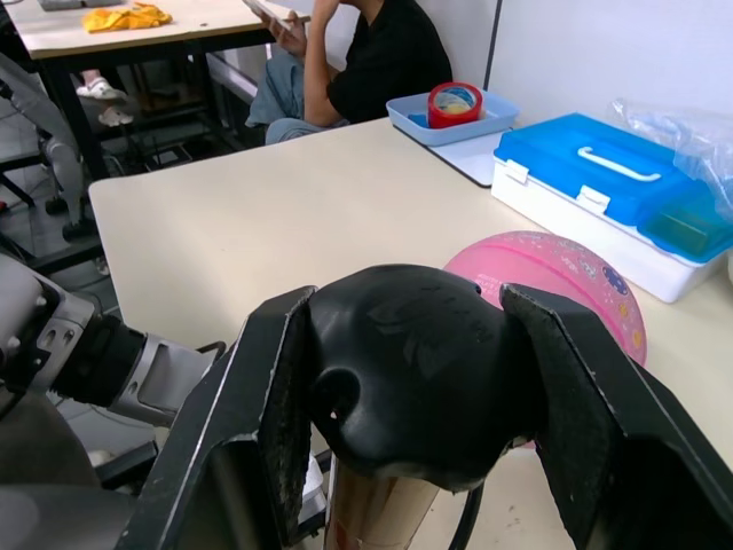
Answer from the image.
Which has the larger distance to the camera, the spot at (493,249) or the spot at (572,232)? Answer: the spot at (572,232)
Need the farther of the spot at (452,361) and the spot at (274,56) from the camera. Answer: the spot at (274,56)
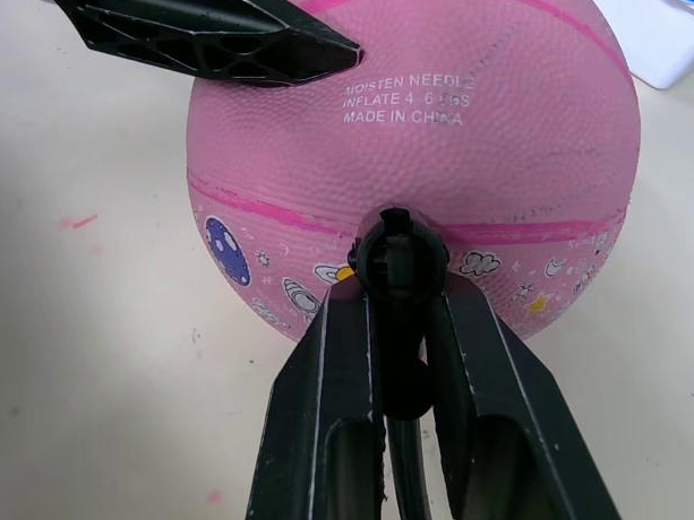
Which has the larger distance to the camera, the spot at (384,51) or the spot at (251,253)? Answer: the spot at (251,253)
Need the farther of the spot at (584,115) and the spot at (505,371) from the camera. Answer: the spot at (584,115)
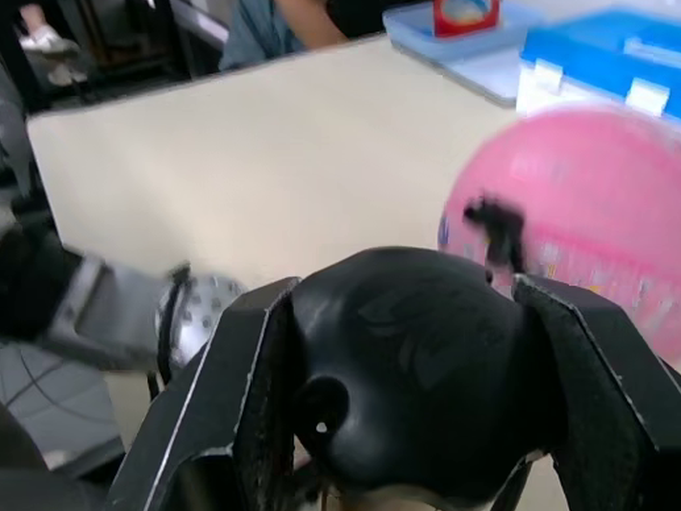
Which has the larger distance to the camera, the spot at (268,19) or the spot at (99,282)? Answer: the spot at (268,19)
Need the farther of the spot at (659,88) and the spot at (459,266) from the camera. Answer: the spot at (659,88)
